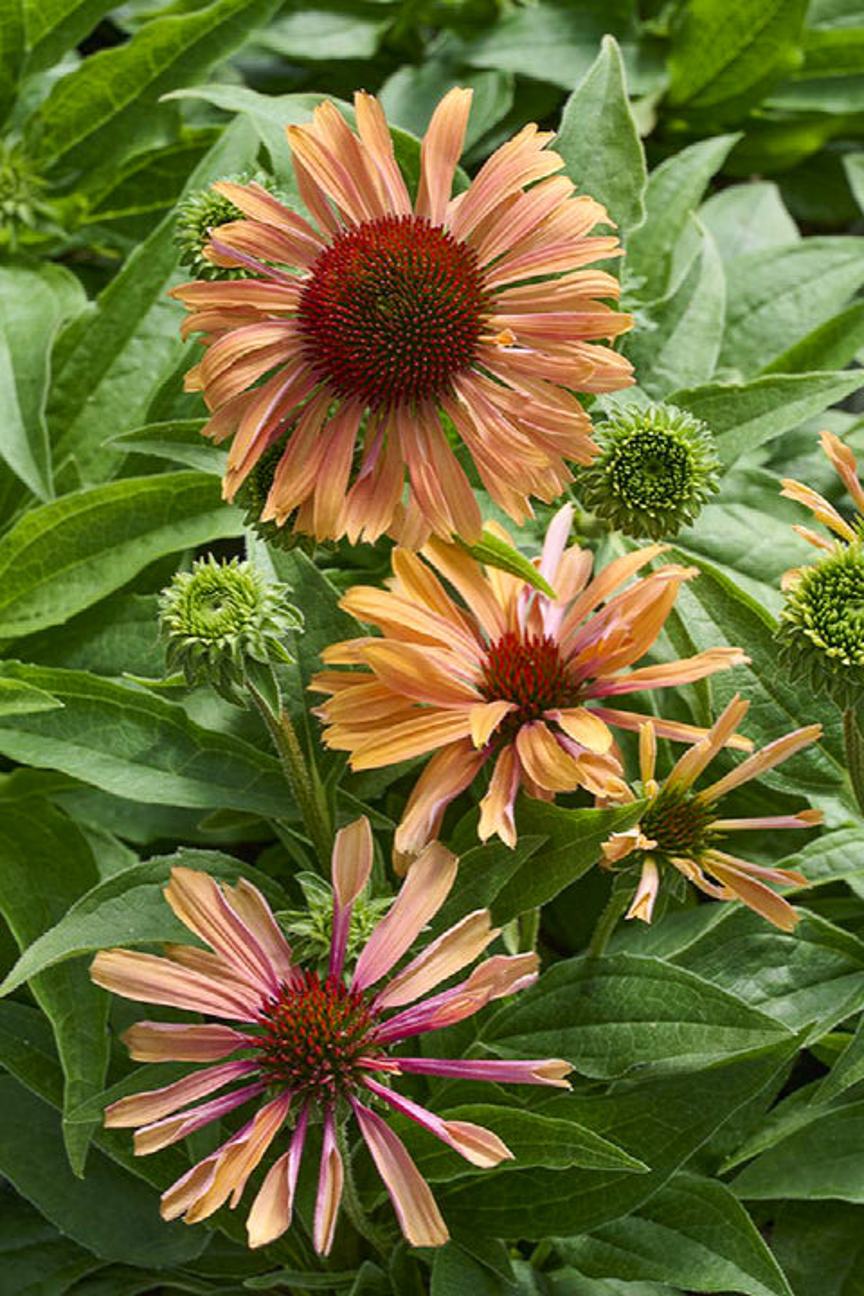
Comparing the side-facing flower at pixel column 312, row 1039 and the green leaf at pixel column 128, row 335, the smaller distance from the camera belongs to the side-facing flower.
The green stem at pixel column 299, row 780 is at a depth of 533 millimetres.
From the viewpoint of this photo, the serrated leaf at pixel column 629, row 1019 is 521 millimetres away.
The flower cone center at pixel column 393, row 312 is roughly 39 millimetres across.
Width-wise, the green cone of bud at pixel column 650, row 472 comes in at 30 millimetres.
